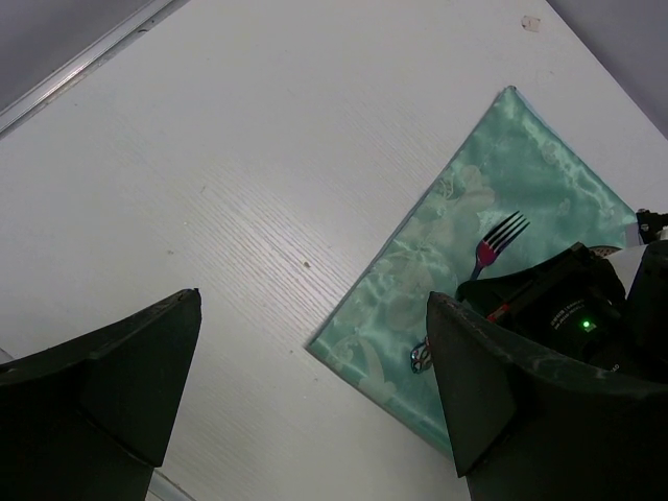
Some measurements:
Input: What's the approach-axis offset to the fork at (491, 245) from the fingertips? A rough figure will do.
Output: 21 centimetres
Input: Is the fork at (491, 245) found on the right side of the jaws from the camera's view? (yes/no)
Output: yes
